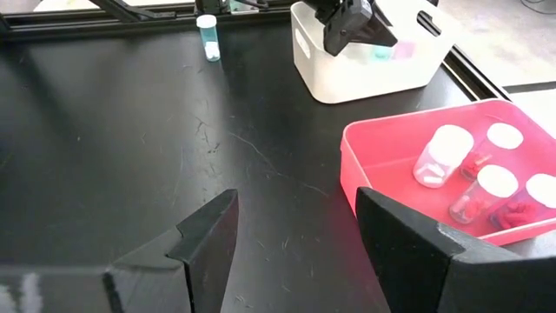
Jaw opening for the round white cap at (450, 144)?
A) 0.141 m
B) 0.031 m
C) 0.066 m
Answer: B
